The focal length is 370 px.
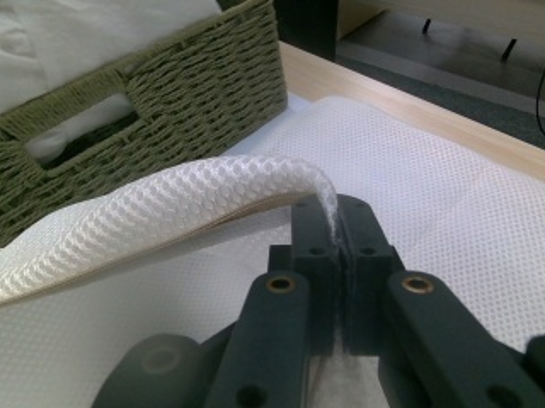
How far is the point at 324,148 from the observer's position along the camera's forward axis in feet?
1.11

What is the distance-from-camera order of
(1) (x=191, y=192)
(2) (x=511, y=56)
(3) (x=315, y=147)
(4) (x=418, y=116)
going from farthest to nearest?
1. (2) (x=511, y=56)
2. (4) (x=418, y=116)
3. (3) (x=315, y=147)
4. (1) (x=191, y=192)

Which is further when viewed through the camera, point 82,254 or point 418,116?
point 418,116

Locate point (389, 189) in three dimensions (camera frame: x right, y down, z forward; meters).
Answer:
(0.095, -0.012, 0.296)

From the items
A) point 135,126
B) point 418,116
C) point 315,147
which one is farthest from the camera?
point 418,116

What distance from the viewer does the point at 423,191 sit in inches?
11.35

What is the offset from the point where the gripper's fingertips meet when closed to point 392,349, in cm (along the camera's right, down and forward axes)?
(0.7, 2.2, -4.2)

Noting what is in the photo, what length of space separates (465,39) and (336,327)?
6.382ft

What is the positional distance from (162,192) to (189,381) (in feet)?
0.33

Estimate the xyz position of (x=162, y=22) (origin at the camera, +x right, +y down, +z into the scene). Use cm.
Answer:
(-8.3, -13.8, 28.5)

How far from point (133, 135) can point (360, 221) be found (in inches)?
10.13

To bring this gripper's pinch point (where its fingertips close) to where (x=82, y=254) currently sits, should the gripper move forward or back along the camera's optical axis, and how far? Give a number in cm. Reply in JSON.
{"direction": "forward", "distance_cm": 4.6}

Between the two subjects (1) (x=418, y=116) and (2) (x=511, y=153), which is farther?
(1) (x=418, y=116)

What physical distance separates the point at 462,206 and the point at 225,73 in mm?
227

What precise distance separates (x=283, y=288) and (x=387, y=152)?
277 mm

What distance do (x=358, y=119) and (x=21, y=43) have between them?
10.31 inches

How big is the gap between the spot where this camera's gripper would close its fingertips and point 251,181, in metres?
0.04

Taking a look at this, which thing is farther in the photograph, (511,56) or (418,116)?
(511,56)

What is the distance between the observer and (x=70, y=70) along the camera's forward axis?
260 mm

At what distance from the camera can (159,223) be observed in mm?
143

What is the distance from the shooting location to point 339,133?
0.34 m

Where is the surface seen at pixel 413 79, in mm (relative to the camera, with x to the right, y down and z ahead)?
(590, -525, 1511)

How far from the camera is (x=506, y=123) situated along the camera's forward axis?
49.23 inches

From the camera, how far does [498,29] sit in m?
1.20

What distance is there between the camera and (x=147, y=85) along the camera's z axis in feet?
0.95

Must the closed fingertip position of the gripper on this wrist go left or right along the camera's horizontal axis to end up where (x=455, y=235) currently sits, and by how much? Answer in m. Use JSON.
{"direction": "right", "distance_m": 0.117}

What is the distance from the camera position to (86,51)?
26.2 centimetres
